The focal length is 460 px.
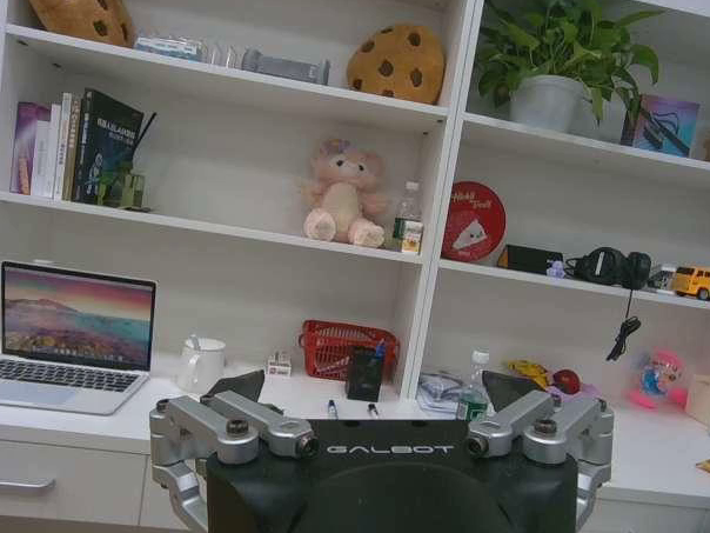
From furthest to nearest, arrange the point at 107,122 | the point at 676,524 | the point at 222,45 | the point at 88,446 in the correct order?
the point at 222,45, the point at 107,122, the point at 676,524, the point at 88,446

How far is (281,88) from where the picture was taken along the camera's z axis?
1.04 metres

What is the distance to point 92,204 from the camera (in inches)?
42.72

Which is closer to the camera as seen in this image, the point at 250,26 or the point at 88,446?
the point at 88,446

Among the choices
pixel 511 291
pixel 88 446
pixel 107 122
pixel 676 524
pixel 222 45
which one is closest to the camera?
pixel 88 446

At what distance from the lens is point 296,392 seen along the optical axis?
1038 mm

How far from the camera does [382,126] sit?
1.24m

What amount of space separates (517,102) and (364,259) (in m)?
0.56

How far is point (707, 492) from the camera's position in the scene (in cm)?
85.3

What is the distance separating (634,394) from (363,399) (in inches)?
35.29

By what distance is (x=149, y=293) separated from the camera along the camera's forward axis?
3.071ft

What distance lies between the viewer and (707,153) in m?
1.32

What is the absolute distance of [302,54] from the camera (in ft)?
4.09

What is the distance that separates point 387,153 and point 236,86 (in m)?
0.44

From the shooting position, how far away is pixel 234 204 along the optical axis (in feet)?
4.14

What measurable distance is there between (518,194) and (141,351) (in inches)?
42.39

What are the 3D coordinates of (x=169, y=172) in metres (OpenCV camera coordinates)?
(-0.500, -0.254, 1.237)

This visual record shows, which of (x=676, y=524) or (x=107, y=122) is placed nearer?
(x=676, y=524)

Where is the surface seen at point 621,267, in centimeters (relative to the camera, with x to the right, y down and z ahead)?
(67.5, 0.3, 116.1)

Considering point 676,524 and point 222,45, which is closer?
point 676,524

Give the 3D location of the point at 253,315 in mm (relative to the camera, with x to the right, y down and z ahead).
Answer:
(-287, 140, 1295)

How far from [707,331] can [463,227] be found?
87.9 cm

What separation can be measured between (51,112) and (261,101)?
1.552 feet
